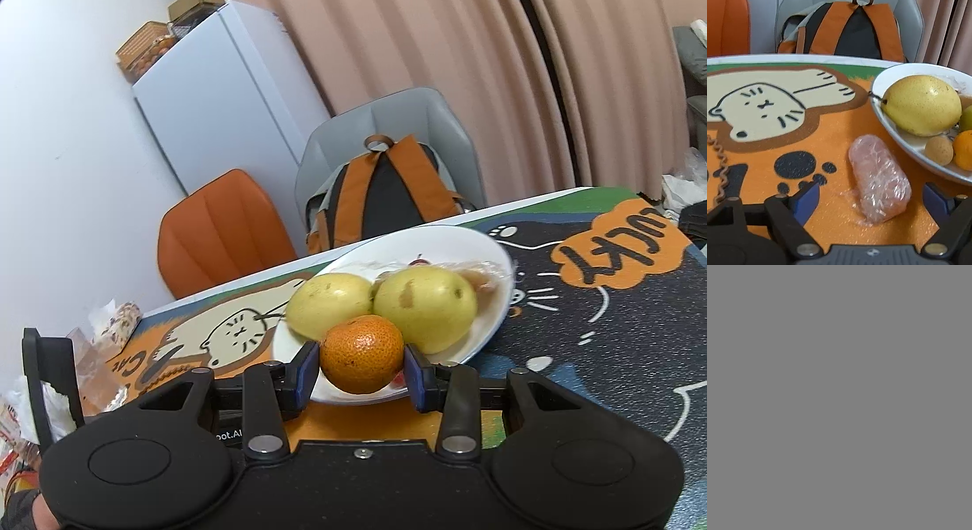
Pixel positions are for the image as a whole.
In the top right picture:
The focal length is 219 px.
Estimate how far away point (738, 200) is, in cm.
8.4
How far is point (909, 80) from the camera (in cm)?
19.3
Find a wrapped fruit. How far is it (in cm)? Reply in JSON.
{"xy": [879, 177], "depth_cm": 15.9}
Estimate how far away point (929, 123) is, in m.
0.192
